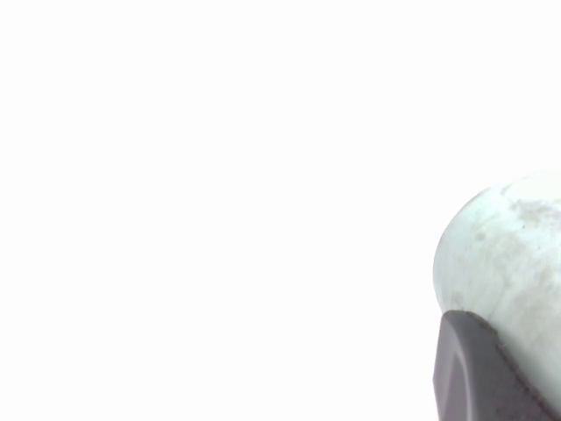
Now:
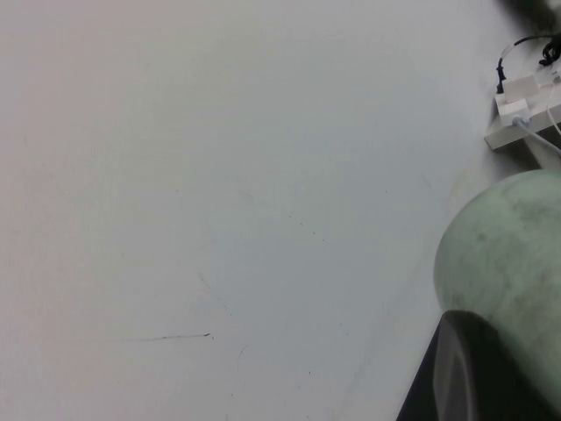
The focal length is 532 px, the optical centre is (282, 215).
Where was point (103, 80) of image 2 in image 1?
out of view
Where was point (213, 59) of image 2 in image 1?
out of view
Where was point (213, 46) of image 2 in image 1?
out of view
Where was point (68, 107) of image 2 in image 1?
out of view
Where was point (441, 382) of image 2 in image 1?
on the gripper
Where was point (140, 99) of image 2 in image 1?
out of view
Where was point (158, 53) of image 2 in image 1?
out of view
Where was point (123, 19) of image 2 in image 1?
out of view
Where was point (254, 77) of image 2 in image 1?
out of view
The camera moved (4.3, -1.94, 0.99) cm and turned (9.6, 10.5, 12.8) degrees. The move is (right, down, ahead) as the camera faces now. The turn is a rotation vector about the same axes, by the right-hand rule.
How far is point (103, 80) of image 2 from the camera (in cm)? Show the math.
In image 1: out of view, so can't triangulate
Depth ≈ 47.7 cm
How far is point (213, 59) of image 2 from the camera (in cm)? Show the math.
In image 1: out of view, so can't triangulate
Depth ≈ 54.4 cm
